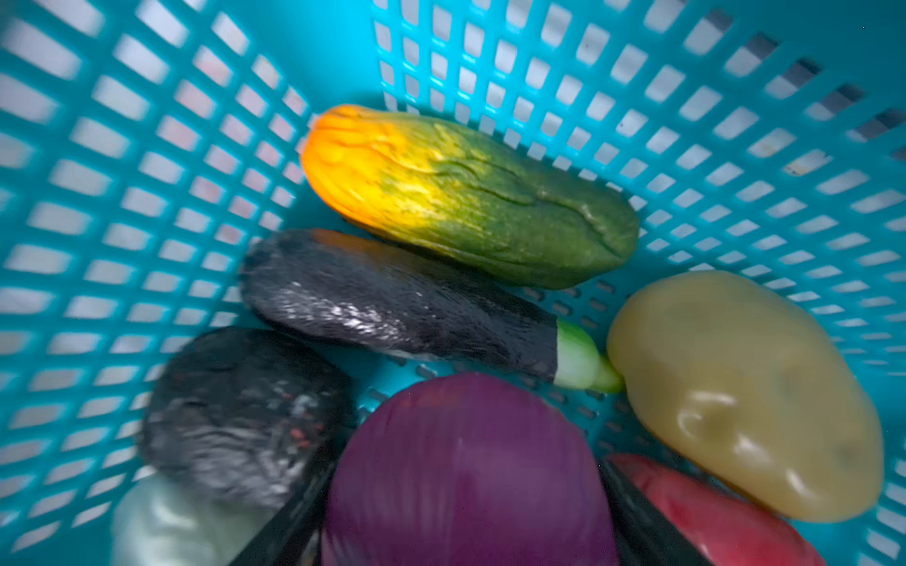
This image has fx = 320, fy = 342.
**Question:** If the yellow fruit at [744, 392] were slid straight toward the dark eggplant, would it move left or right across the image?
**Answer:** Left

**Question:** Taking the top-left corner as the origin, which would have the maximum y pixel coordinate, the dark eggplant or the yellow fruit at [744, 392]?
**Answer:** The yellow fruit

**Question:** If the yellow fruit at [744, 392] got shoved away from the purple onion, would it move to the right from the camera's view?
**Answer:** Yes

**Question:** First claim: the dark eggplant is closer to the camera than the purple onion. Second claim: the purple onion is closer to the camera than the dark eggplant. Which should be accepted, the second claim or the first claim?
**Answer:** The second claim

